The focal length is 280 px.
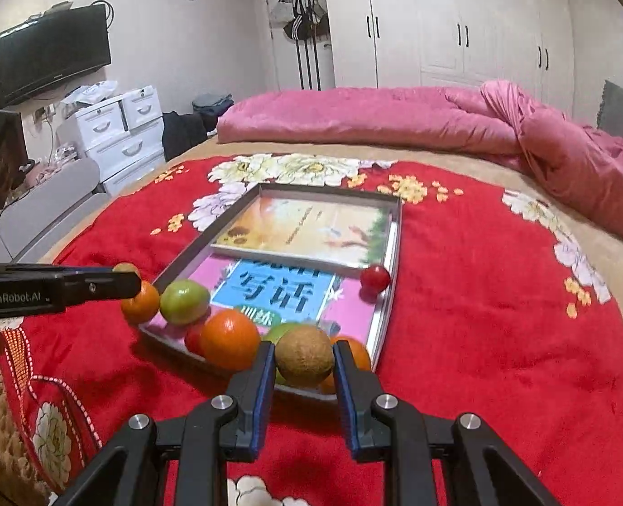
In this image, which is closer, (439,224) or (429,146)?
(439,224)

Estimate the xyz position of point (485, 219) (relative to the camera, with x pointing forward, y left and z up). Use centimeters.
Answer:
(34.4, -25.1, 5.3)

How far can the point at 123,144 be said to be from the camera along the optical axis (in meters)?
1.172

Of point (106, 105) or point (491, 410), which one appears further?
point (106, 105)

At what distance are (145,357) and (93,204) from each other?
1238 mm

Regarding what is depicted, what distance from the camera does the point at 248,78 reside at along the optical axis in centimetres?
267.3

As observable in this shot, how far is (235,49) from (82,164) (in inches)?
90.19

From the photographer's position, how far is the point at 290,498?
0.126 m

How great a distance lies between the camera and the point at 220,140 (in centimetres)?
85.8

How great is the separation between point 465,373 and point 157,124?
1.795 meters

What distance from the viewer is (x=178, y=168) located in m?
0.624

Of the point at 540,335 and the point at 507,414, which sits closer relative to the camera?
the point at 507,414

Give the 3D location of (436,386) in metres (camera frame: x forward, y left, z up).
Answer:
(0.179, -0.097, -0.100)

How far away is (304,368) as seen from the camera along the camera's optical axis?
0.347 ft

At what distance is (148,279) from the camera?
0.322m

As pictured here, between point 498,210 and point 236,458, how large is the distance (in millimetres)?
452

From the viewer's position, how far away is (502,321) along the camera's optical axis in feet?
0.711
